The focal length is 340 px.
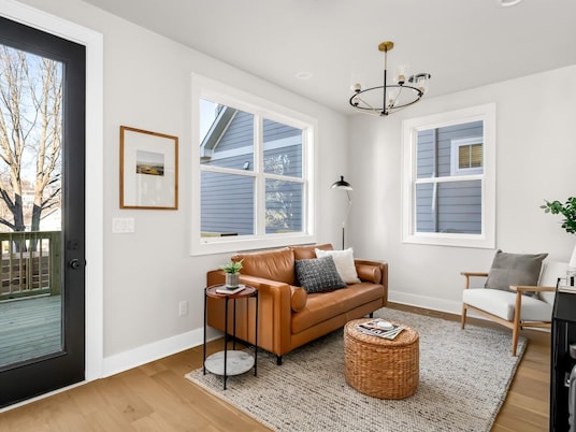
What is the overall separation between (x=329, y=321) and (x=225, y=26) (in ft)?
8.80

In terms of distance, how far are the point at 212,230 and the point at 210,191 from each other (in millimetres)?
401

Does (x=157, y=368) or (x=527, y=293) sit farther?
(x=527, y=293)

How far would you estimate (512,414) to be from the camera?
7.19 ft

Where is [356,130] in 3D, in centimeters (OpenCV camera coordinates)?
(102, -129, 519)

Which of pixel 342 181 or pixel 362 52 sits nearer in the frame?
pixel 362 52

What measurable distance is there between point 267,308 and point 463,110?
11.1 ft

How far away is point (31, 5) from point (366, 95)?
11.2 ft

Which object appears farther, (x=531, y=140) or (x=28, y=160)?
(x=531, y=140)

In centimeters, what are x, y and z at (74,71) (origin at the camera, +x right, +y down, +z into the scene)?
(-153, -104, 239)

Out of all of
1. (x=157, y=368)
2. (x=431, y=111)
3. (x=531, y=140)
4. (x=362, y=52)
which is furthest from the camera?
(x=431, y=111)

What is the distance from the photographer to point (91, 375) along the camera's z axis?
247cm

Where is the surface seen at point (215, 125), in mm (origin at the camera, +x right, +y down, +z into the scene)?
(-773, -964, 3601)

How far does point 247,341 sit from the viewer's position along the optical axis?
9.49 ft

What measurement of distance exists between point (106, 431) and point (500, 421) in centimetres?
229

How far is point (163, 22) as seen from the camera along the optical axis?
2.69 m

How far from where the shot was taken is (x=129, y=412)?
2.10 m

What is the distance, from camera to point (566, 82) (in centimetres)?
358

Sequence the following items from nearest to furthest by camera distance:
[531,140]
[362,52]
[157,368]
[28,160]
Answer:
1. [28,160]
2. [157,368]
3. [362,52]
4. [531,140]

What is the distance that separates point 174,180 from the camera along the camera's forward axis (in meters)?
2.98

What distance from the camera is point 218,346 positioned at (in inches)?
124

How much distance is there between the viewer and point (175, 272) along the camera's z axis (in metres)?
3.04

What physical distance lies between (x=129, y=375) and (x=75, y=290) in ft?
2.50
